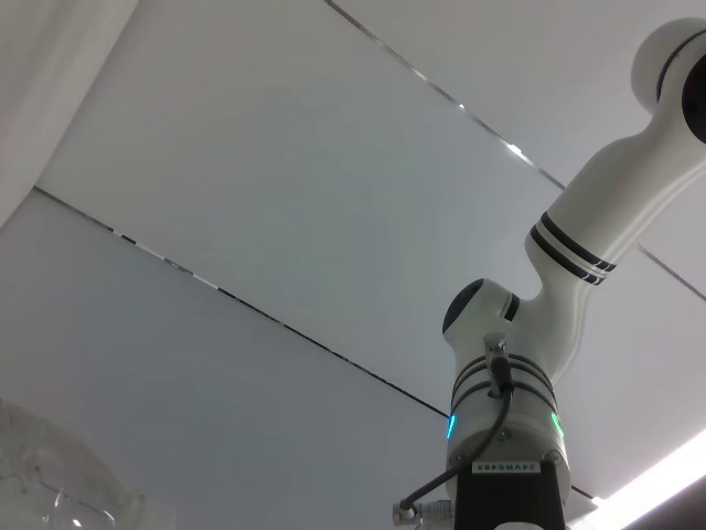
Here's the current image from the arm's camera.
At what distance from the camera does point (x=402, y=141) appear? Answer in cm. I'd estimate 82.3 centimetres.
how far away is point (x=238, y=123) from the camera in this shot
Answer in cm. The camera is 81.1 centimetres from point (x=238, y=123).
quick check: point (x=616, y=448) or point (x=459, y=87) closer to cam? Point (x=459, y=87) is closer.
